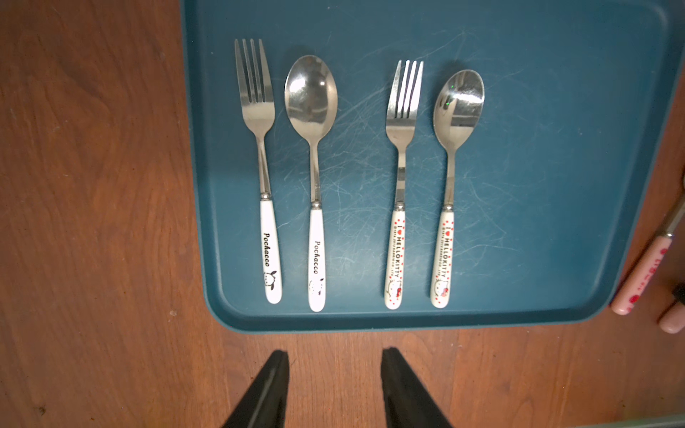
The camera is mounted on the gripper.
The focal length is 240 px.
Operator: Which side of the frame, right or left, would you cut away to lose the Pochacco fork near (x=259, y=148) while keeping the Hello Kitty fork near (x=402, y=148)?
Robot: Left.
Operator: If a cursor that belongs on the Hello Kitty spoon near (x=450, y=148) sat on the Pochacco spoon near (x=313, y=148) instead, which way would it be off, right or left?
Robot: Left.
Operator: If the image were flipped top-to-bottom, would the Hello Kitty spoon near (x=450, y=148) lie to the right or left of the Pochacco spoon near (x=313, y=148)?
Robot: Right.
